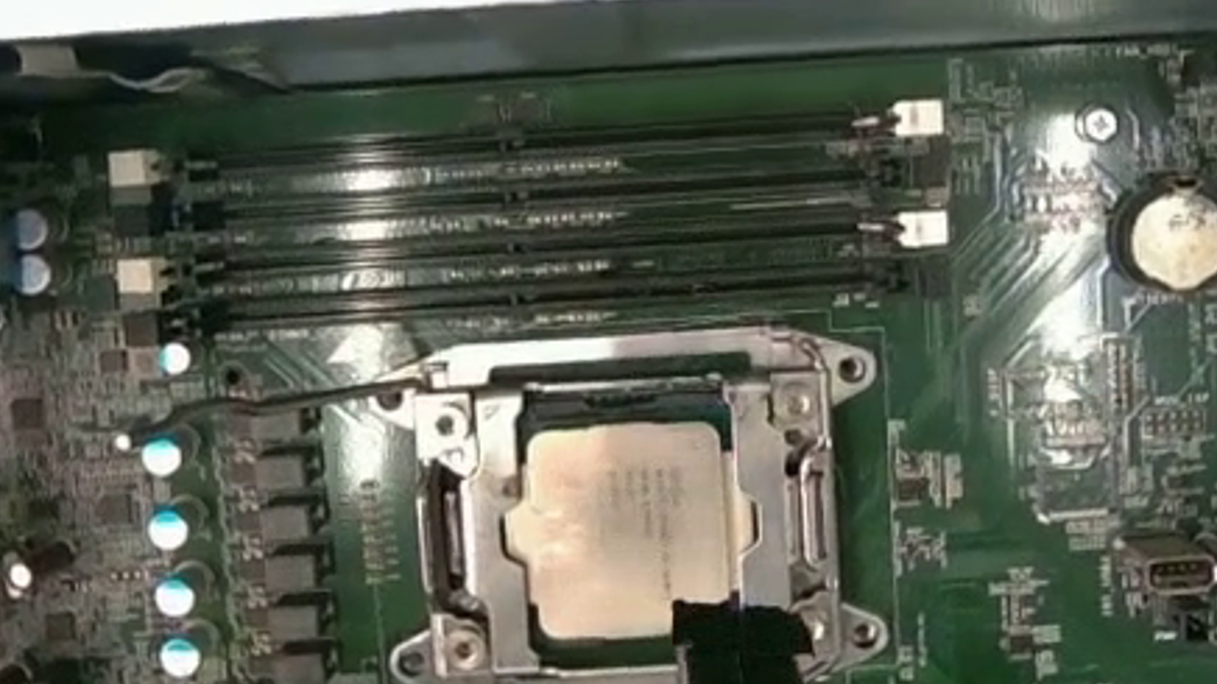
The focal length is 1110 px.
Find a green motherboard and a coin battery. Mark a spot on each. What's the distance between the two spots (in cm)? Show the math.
Green motherboard: at (1095, 467), depth ≈ 23.0 cm
Coin battery: at (1176, 233), depth ≈ 22.1 cm
Gap across the image ≈ 5.1 cm
Depth gap = 23.0 − 22.1 = 0.9 cm
Distance = √(gap across the image² + depth gap²) = √(5.1² + 0.9²) = 5.2 cm
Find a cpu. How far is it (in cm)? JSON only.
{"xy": [626, 531], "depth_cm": 22.2}
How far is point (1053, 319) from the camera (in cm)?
22.8
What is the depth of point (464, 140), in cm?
22.4
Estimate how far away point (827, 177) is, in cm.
22.3
